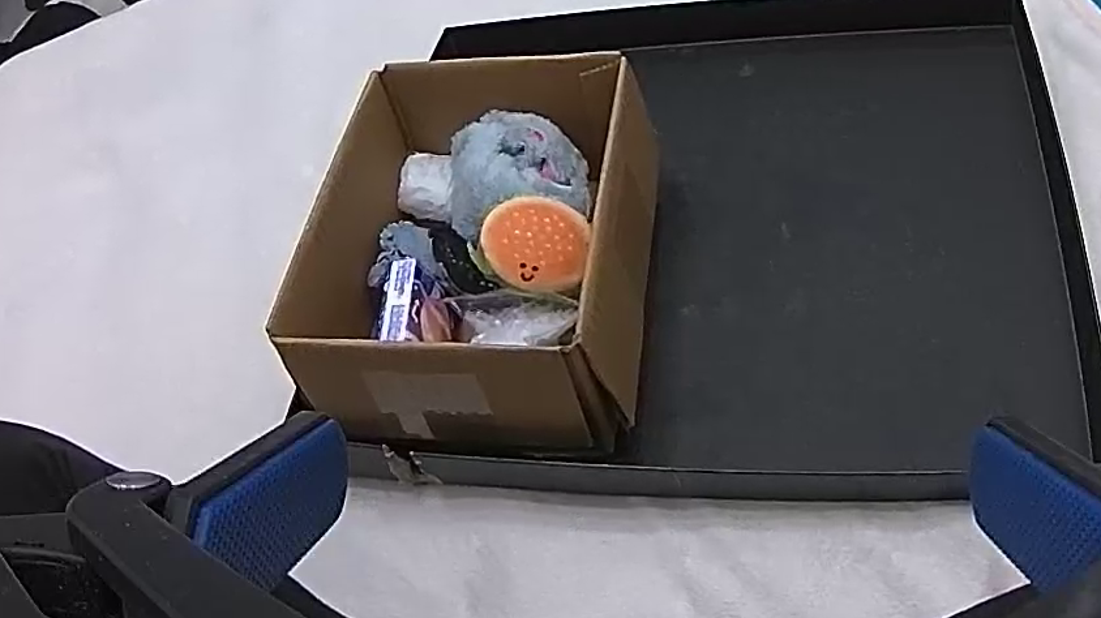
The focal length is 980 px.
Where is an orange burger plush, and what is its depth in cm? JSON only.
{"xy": [532, 244], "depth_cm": 46.1}
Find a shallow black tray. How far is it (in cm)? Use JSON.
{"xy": [865, 241], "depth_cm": 52.1}
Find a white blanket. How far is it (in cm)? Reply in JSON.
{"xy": [108, 163], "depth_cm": 70.1}
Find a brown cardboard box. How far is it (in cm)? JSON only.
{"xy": [624, 228], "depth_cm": 47.4}
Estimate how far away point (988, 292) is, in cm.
48.5
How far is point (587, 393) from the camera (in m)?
0.412
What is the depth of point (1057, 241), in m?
0.500
